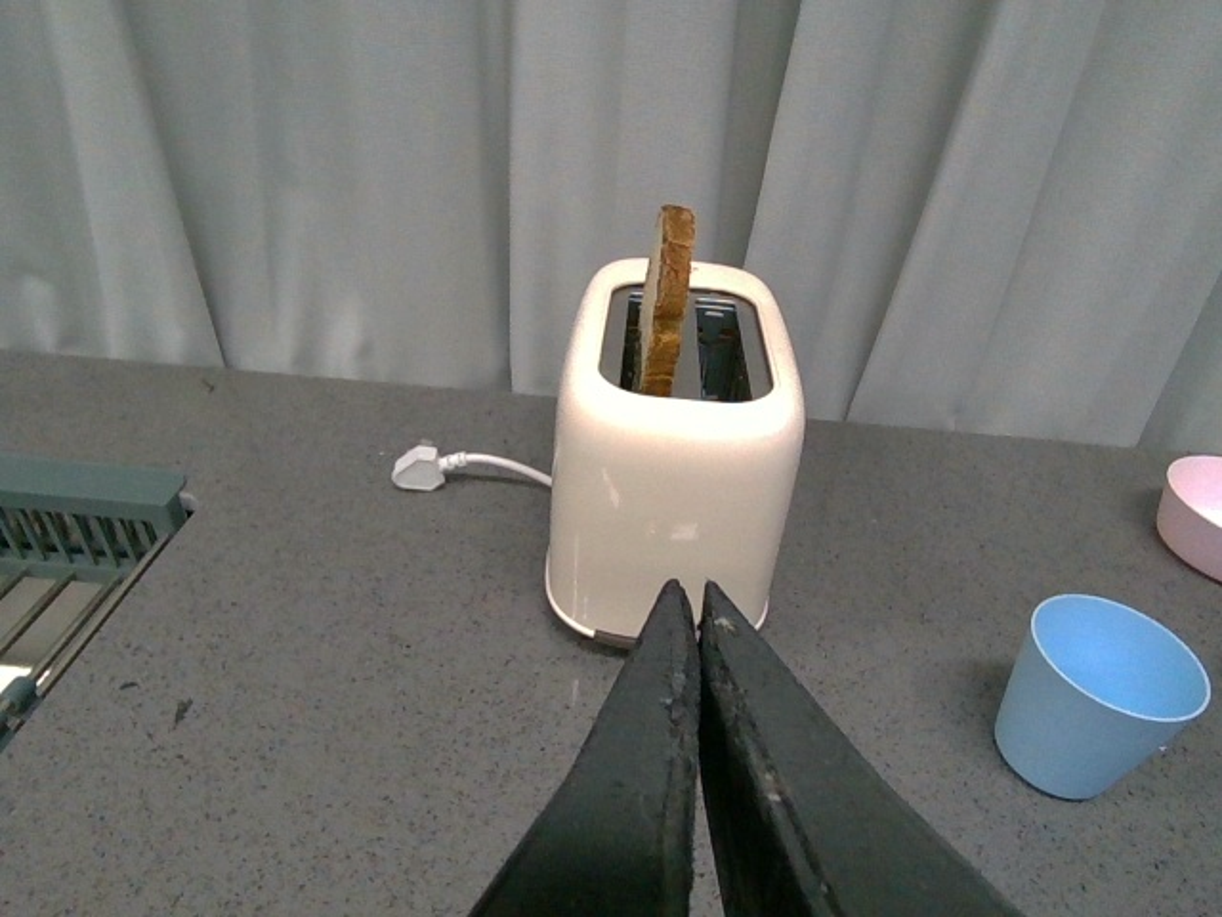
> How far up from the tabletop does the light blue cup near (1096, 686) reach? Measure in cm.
8.6 cm
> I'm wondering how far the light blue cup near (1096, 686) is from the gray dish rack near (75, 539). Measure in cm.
68.8 cm
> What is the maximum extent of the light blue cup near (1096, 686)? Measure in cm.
10.2 cm
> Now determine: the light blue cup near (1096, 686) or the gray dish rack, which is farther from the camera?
the gray dish rack
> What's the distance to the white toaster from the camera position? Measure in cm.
37.2 cm
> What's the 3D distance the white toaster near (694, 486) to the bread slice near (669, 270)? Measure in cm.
10.3 cm
